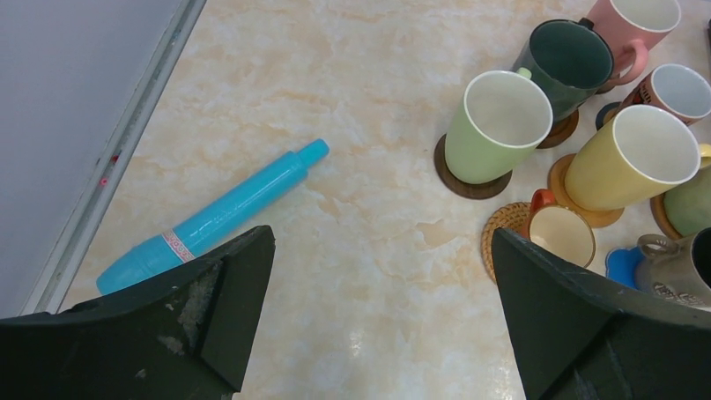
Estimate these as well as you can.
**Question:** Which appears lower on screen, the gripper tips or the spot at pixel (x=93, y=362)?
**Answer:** The spot at pixel (x=93, y=362).

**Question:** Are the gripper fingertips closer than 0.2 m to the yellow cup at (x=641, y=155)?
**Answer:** Nope.

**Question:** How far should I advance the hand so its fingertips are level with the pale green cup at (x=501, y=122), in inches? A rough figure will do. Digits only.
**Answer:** 9

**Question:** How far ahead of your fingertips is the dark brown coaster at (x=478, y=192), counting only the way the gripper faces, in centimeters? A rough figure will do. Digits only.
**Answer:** 18

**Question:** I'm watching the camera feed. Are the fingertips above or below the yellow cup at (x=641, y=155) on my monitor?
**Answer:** Below.

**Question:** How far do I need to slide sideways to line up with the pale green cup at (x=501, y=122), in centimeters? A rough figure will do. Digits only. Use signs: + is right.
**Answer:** 12

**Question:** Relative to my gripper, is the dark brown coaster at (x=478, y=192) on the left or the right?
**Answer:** right

